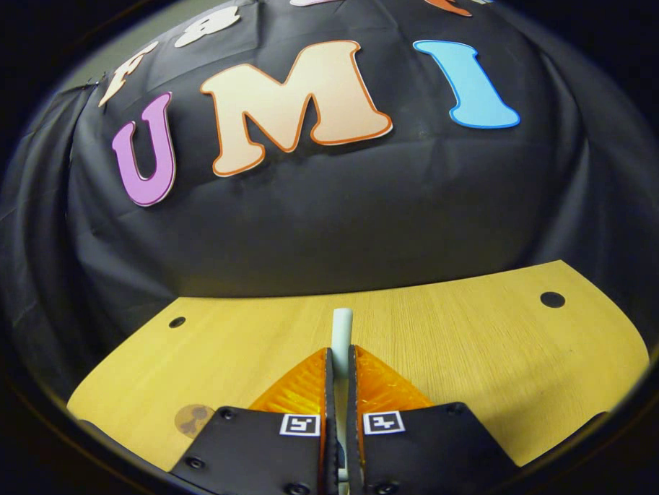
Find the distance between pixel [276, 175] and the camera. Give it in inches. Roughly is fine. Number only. 17
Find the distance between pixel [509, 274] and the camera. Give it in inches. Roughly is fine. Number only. 15
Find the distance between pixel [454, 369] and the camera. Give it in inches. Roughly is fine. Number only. 9
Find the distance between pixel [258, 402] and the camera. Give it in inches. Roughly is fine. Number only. 3
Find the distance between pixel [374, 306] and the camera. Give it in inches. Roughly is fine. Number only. 17
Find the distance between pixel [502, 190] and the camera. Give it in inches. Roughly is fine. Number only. 14
